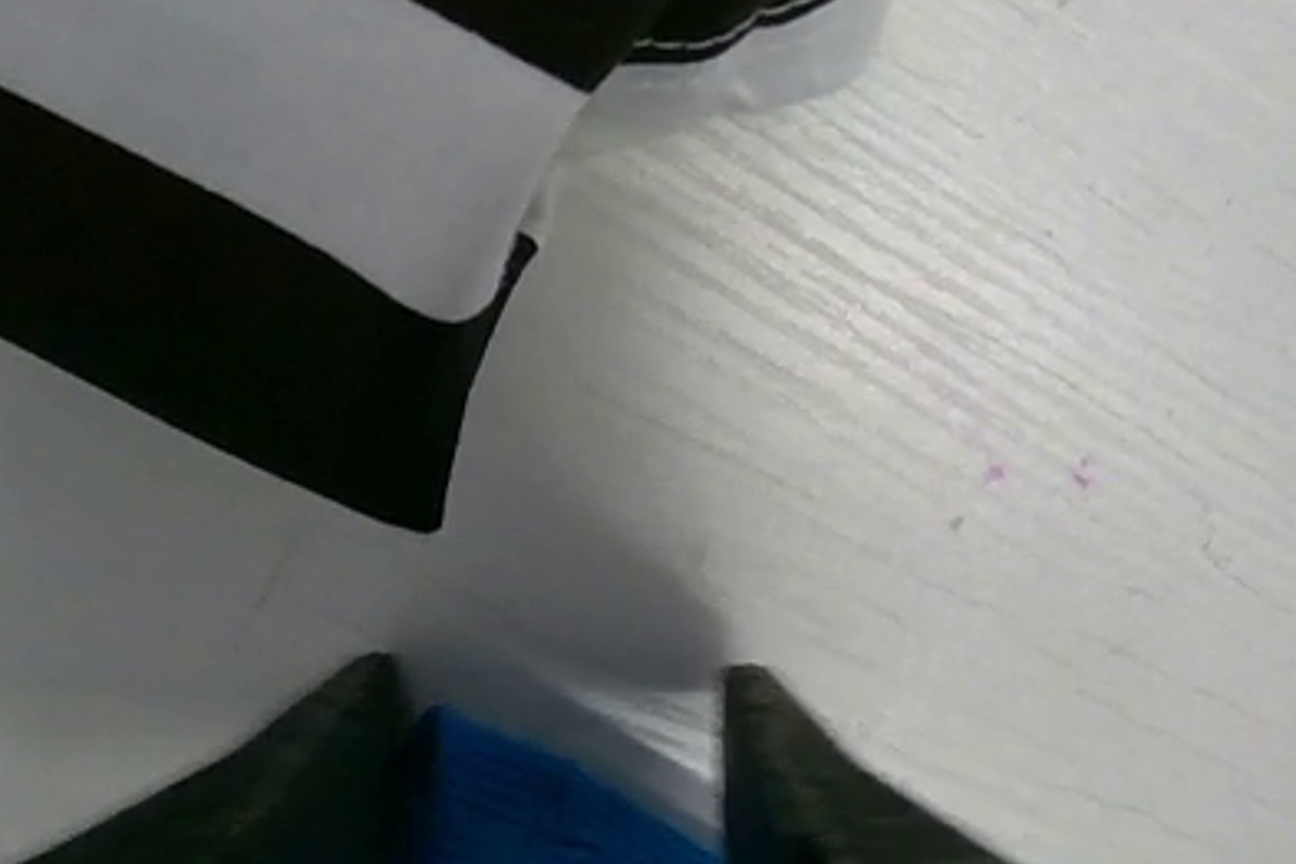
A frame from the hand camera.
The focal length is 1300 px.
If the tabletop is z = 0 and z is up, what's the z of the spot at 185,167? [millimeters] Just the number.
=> 36
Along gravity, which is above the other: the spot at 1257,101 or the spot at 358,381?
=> spot at 358,381
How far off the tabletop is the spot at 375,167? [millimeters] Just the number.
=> 38
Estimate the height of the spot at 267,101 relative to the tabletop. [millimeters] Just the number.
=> 36
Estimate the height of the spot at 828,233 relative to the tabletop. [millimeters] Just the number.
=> 0
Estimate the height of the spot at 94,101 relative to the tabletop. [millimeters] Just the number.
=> 35
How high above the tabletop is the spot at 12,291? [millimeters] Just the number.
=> 35
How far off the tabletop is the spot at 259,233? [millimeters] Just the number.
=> 36
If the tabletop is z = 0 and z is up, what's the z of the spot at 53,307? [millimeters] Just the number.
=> 35
